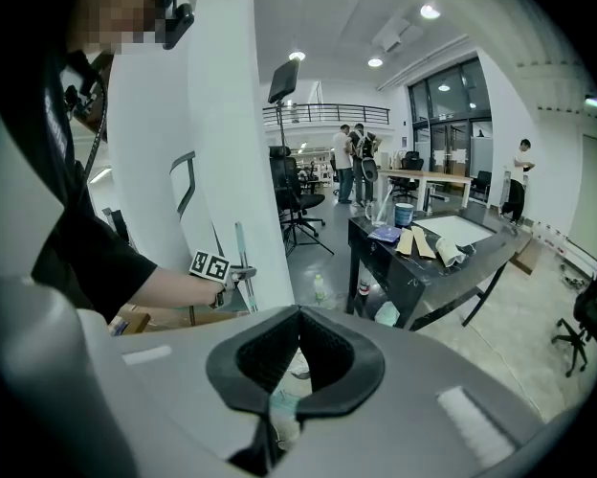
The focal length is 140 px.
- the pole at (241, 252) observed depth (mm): 478
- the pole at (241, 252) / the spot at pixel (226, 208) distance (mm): 156
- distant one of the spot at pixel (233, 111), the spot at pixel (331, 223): spot at pixel (331, 223)
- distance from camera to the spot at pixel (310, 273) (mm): 1220
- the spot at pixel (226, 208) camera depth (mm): 435
